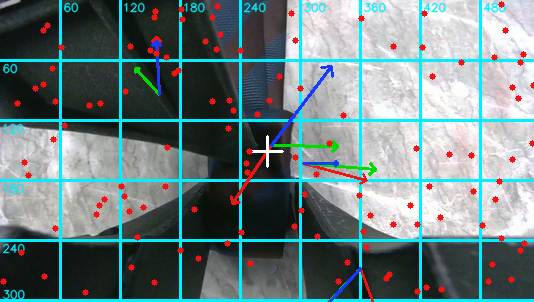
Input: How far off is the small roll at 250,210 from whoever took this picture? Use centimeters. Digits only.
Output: 12.2
